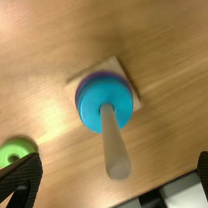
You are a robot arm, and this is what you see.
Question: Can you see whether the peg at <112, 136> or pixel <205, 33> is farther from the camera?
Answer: Pixel <205, 33>.

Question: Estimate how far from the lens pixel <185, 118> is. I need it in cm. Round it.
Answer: 29 centimeters.

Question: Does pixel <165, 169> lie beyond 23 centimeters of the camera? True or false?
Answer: True.

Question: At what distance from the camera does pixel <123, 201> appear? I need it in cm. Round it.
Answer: 33 centimeters.

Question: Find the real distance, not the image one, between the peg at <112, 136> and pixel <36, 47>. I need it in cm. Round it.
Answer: 19 centimeters.

